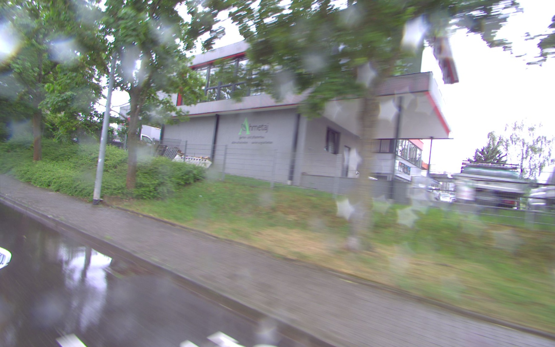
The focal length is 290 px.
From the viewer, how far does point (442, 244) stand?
665cm

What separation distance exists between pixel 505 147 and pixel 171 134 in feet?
147

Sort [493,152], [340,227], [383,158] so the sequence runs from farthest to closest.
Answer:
[493,152]
[383,158]
[340,227]

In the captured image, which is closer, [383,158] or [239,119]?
[239,119]

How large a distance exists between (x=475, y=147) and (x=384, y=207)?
40380 mm

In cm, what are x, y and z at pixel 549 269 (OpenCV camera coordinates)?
(539, 170, 569)

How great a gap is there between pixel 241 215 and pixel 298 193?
2253 millimetres

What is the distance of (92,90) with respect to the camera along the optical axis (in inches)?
389

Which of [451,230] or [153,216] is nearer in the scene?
[451,230]

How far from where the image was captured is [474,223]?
7538 mm

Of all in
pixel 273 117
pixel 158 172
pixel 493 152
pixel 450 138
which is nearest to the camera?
pixel 158 172

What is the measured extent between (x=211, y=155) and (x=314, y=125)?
6.42 m

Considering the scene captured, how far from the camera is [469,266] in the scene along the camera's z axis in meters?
5.66

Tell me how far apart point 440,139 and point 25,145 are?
25.4 metres

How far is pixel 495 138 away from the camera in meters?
41.5

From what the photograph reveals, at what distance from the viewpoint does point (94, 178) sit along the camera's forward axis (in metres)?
10.5

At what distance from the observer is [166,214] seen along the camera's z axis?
8086mm

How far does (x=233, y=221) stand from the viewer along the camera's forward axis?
818 cm

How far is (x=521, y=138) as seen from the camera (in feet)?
124

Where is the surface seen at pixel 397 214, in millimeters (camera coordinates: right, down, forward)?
(3316, 897, 7956)

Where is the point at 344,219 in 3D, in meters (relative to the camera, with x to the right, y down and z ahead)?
(1.87, 1.03, 8.05)

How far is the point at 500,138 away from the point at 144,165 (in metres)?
46.9

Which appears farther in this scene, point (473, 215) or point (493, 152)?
point (493, 152)
